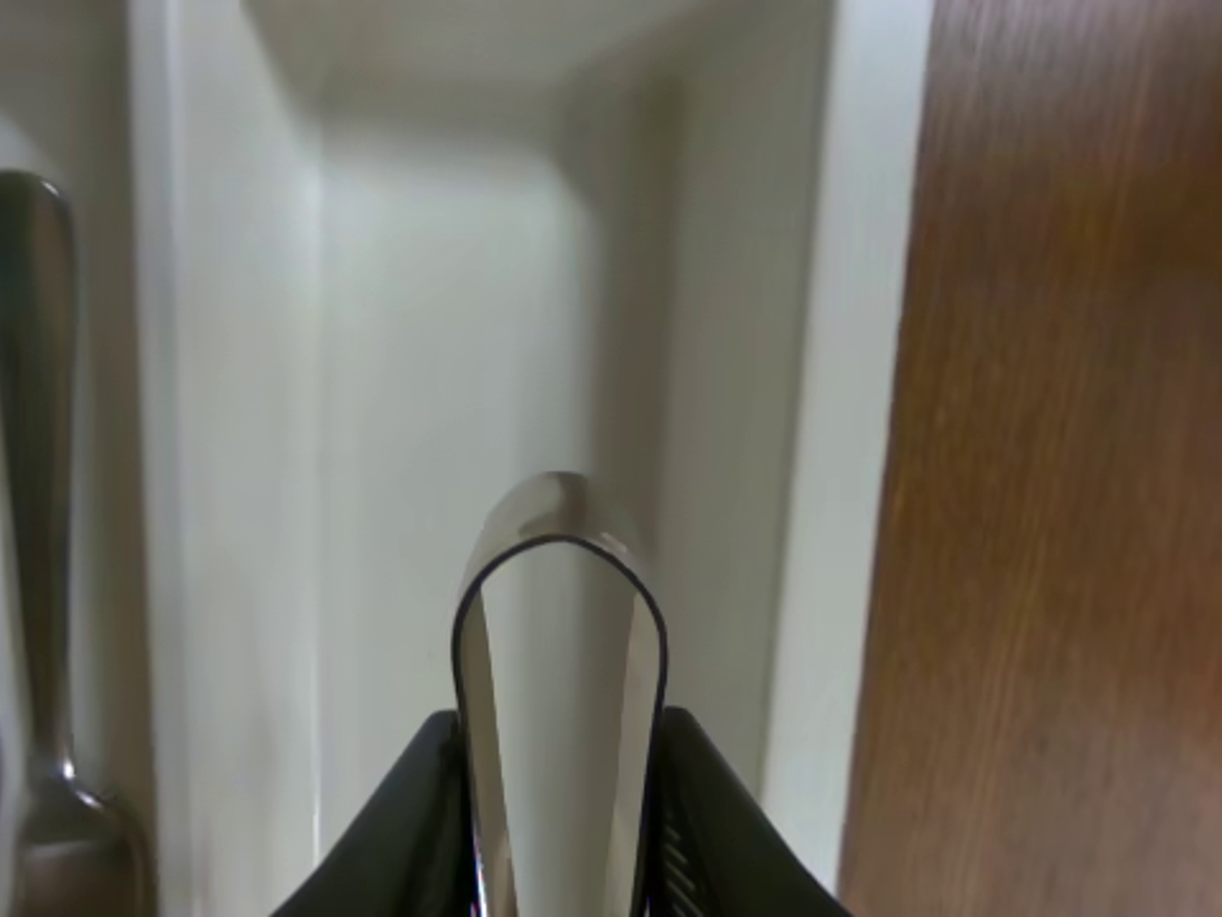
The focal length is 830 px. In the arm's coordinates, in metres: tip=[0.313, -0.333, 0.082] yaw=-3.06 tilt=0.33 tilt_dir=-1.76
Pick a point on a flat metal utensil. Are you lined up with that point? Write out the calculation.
Flat metal utensil: pixel (553, 676)
Going straight down, the gripper lands at: (529, 567)
Gap right in the picture: about 0.006 m
Gap up in the picture: about -0.026 m
Picture right, in the arm's axes = (cos(yaw), sin(yaw)) = (cos(-3.06), sin(-3.06)) = (-0.997, -0.082)
Picture up, in the arm's axes = (-sin(yaw), cos(yaw)) = (0.082, -0.997)
Move = gap right * picture right + gap up * picture up = 0.006 * (-0.997, -0.082) + (-0.026) * (0.082, -0.997) = (-0.008, 0.025) m
New position = tip + move = (0.313, -0.333) + (-0.008, 0.025) = (0.305, -0.308) m
Length of the move = sqrt((-0.008)^2 + 0.025^2) = 0.026 m
Lined up (within 0.02 m)? 0.026 >= 0.02, so no
